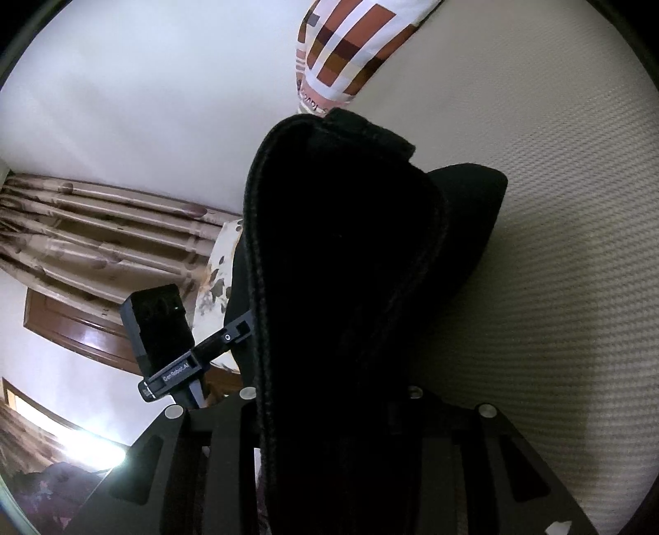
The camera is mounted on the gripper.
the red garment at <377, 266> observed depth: Not in frame
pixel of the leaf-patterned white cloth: <218, 280>
